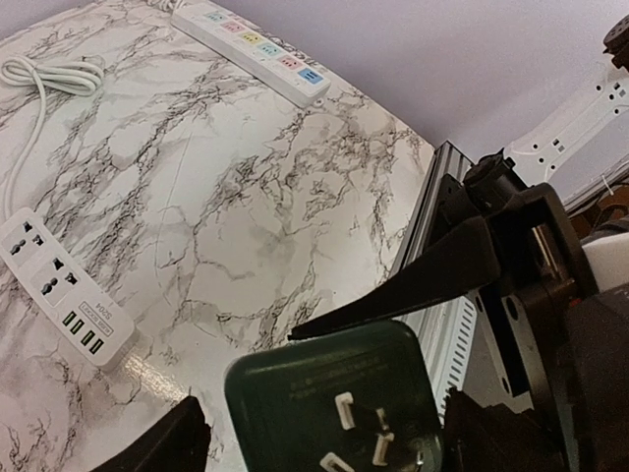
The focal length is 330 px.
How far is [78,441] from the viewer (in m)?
0.180

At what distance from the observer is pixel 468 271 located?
0.296ft

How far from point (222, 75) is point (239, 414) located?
486mm

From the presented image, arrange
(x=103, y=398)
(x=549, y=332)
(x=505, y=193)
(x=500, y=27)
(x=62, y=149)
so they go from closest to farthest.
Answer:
(x=549, y=332) < (x=103, y=398) < (x=62, y=149) < (x=505, y=193) < (x=500, y=27)

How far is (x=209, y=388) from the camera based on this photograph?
0.250 metres

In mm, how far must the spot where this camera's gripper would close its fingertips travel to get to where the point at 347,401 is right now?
20

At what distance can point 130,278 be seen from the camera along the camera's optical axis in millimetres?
262

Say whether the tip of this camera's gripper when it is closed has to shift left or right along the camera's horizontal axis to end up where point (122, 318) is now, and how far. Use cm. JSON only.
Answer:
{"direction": "left", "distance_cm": 15.2}

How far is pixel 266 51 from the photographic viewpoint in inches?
18.31

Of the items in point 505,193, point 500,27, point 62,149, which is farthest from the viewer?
point 500,27

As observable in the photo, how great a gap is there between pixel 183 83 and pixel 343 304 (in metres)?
0.362

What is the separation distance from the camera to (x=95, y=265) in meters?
0.252

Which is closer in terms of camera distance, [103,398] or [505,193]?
[103,398]

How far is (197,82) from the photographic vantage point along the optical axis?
41.1 cm

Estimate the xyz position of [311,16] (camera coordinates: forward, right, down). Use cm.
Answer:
(54.6, -1.9, -44.1)

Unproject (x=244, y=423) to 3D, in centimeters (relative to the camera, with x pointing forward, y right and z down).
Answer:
(7.0, -1.8, 4.3)

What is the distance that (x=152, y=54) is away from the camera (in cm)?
40.3

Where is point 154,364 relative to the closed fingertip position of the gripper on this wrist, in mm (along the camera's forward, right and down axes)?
(147, -138, 47)

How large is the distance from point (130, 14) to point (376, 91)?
49.8 centimetres

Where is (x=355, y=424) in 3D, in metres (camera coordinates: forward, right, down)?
(0.077, 0.009, 0.047)

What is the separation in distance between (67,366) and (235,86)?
0.413 meters

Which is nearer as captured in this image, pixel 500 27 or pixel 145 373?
pixel 145 373

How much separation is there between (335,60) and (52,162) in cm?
53.2

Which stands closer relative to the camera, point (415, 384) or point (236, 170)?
point (415, 384)

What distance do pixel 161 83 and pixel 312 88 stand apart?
0.219m

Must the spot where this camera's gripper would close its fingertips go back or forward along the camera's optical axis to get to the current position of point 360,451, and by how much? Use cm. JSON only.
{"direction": "back", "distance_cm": 1.9}

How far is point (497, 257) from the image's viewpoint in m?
0.094
